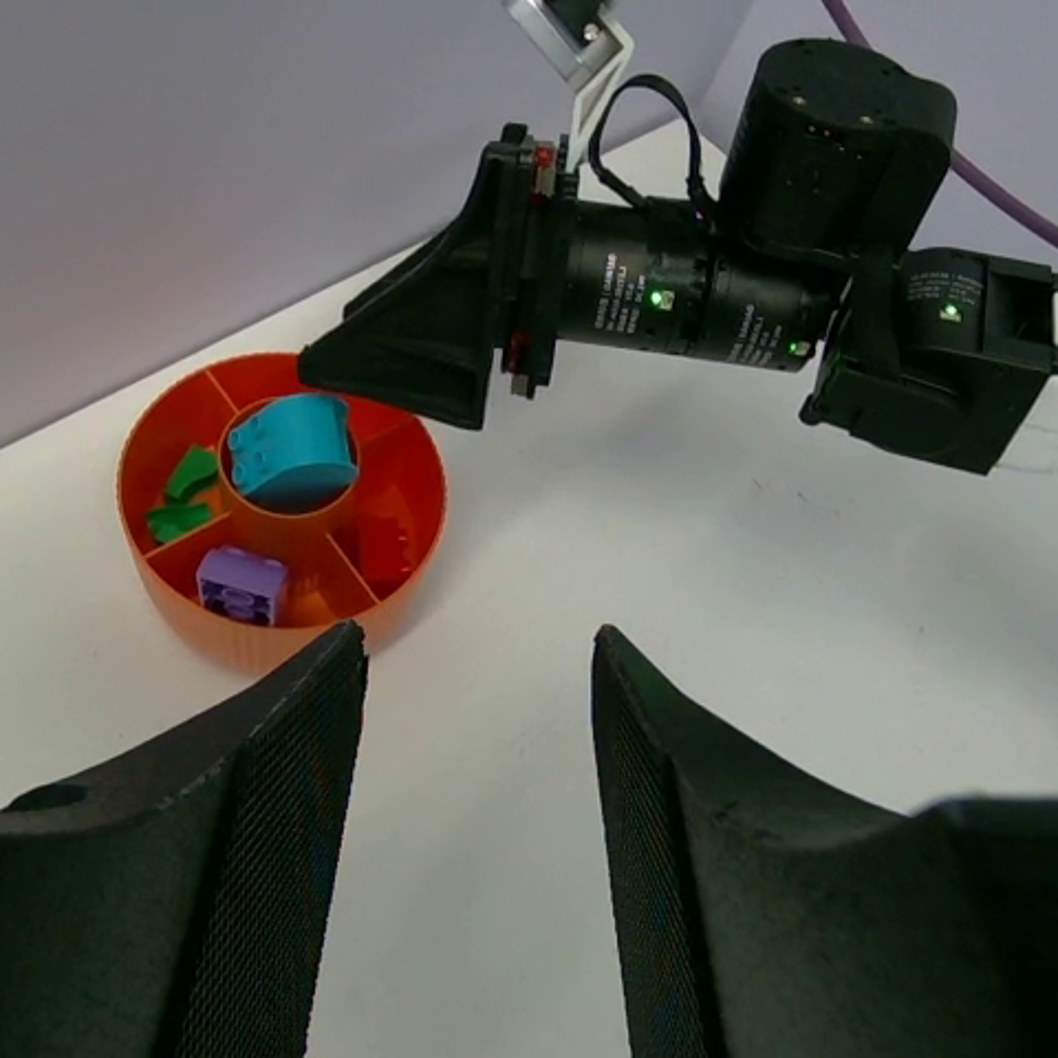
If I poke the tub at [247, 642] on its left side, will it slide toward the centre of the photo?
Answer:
yes
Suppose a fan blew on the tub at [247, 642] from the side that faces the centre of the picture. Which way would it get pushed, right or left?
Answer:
left
